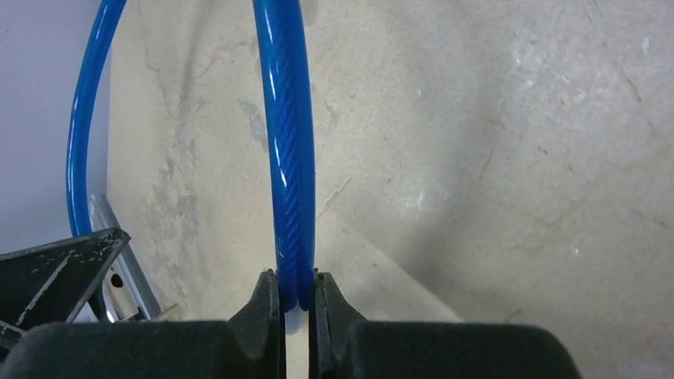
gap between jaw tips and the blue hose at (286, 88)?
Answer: 0.074 m
